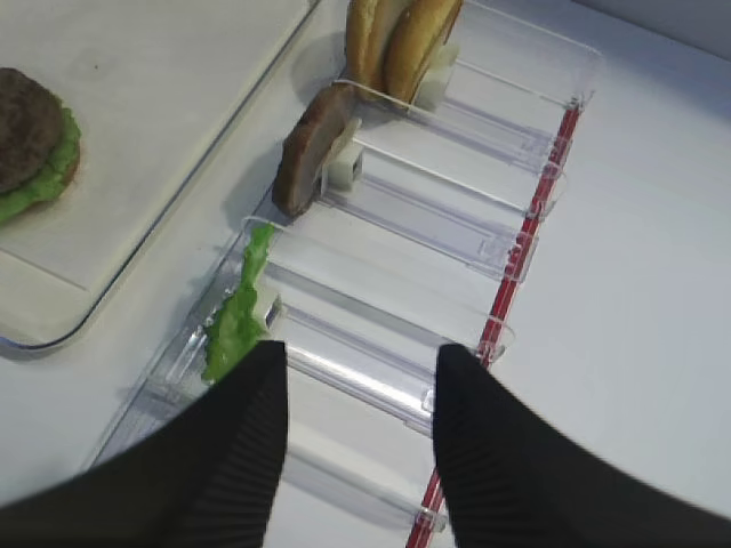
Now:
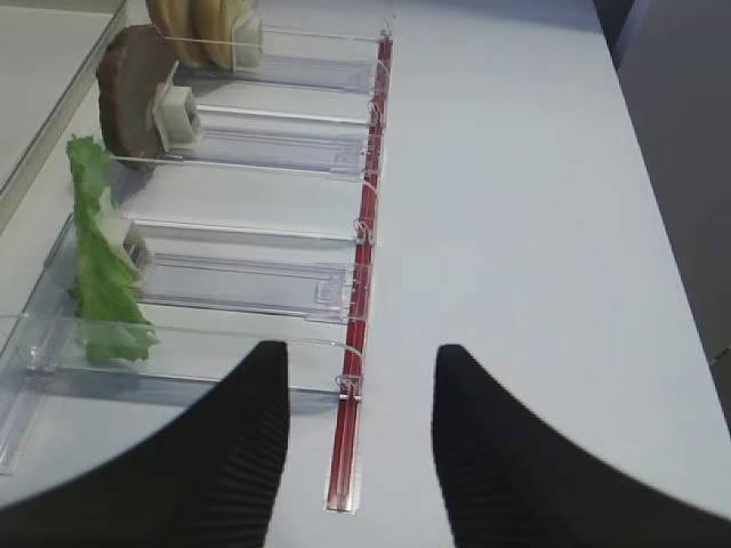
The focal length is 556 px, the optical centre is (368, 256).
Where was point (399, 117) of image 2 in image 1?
[559, 213]
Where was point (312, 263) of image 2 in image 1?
[426, 362]
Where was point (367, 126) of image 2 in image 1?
[523, 214]
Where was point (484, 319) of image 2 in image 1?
hidden
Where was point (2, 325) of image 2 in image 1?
[144, 338]
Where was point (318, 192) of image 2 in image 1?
[452, 281]
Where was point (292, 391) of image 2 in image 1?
[374, 497]
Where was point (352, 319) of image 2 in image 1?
hidden
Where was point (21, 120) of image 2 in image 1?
[199, 112]
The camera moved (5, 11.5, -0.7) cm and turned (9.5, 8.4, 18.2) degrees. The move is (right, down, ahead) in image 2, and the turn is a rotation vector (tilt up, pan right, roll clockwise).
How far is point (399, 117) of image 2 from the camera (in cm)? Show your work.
Match in image 1: (559, 213)
Lens distortion: small
With the camera's turn undone = (559, 213) rotated by (-9.5, -8.4, -18.2) degrees = (464, 261)
Shift in y = 261 - 117 = 144 px
Pixels from centre = 261 - 256 = 5 px
Depth = (focal length * move down - pixels from centre * move ahead) / shift = (556 * 11.5 - 5 * (-0.7)) / 144 = (6394 - (-3.5)) / 144 = 6397.5 / 144 = 44.4 cm
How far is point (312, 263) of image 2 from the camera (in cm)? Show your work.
Match in image 1: (426, 362)
Lens distortion: small
With the camera's turn undone = (426, 362) rotated by (-9.5, -8.4, -18.2) degrees = (392, 447)
Shift in y = 447 - 263 = 184 px
Pixels from centre = 447 - 256 = 191 px
Depth = (focal length * move down - pixels from centre * move ahead) / shift = (556 * 11.5 - 191 * (-0.7)) / 184 = (6394 - (-133.7)) / 184 = 6527.7 / 184 = 35.5 cm
